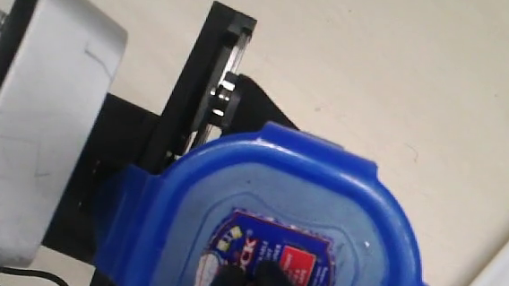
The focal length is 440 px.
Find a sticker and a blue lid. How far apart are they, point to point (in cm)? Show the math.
Sticker: pixel (247, 239), depth ≈ 11.8 cm
Blue lid: pixel (275, 193), depth ≈ 11.8 cm
Gap across the image ≈ 1.5 cm
Depth gap = 11.8 - 11.8 = 0.0 cm
Straight-line distance = sqrt(gap across the image^2 + depth gap^2) = sqrt(1.5^2 + 0.0^2) = 1.5 cm
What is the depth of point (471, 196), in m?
0.289
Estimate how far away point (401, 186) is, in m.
0.294
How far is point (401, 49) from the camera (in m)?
0.297
